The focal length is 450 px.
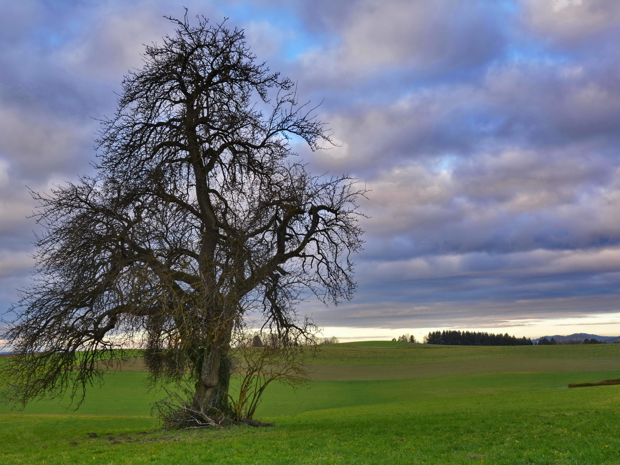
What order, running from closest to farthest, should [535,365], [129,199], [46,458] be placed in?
1. [46,458]
2. [129,199]
3. [535,365]

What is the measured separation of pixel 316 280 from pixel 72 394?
34.2 feet

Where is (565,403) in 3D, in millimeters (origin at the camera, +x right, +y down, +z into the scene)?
(14078, 9420, 24549)

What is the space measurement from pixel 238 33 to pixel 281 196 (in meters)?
6.91

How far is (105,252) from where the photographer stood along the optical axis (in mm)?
17174

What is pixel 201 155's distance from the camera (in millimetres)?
18543

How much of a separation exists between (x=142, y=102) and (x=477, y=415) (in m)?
19.0

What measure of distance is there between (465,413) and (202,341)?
12181mm

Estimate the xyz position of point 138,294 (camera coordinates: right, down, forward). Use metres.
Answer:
(-5.52, 2.01, 14.71)

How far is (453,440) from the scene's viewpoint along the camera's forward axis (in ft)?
42.0

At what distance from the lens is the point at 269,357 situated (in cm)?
1825

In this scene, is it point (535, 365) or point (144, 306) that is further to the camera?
point (535, 365)

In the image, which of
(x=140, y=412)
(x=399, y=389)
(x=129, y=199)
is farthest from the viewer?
(x=399, y=389)

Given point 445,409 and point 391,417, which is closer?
point 391,417

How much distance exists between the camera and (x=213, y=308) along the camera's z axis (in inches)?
594

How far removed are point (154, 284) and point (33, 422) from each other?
18.3m

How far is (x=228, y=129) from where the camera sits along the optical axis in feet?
62.5

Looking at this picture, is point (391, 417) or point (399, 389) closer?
point (391, 417)

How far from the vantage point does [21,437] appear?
2058 centimetres

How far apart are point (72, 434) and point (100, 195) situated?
37.6 ft

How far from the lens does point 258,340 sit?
699 inches

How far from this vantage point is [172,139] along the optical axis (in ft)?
61.4

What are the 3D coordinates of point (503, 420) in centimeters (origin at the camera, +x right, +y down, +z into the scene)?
(705, 685, 1623)
